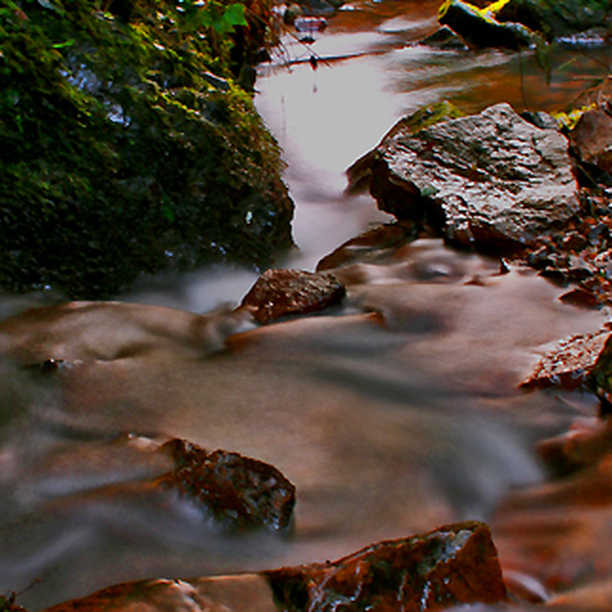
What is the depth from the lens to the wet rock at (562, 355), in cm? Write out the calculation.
Edges: (522, 387), (609, 328)
Actual size parallel to the image plane ≈ 48.0 cm
Size in pixels = √((609 - 522)² + (387 - 328)²) = 105 px
Focal length ≈ 940 px
Distance from the camera = focal length · actual size / size in pixels = 940 · 48.0 / 105 = 429.7 cm
